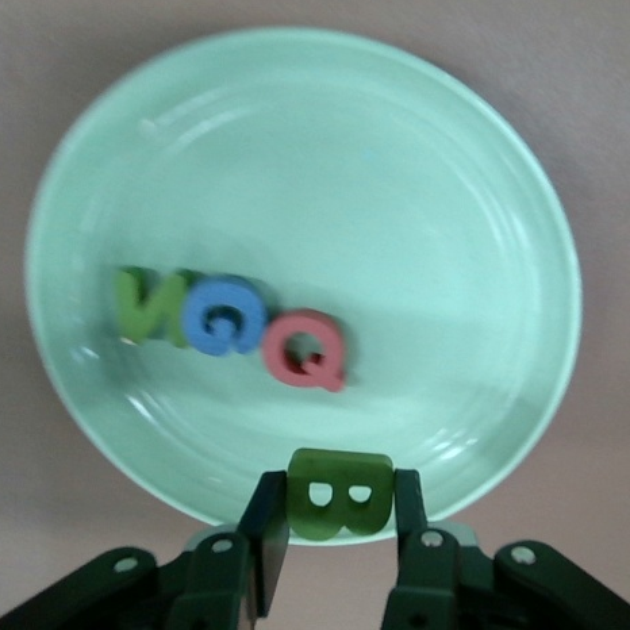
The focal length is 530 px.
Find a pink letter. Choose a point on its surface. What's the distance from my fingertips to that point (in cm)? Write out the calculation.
Where the fingertips would meet: pixel (339, 498), depth ≈ 16.4 cm
Pink letter: pixel (321, 369), depth ≈ 21.2 cm
Forward = object depth - fingertip depth = 21.2 - 16.4 = 4.8 cm
Right of the fingertips ≈ -1.1 cm
Down from the fingertips ≈ -3.5 cm
Total distance = sqrt(forward^2 + right^2 + down^2) = sqrt(4.8^2 + (-1.1)^2 + (-3.5)^2) = 6.0 cm
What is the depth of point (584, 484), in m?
0.238
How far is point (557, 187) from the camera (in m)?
0.192
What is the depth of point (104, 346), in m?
0.210
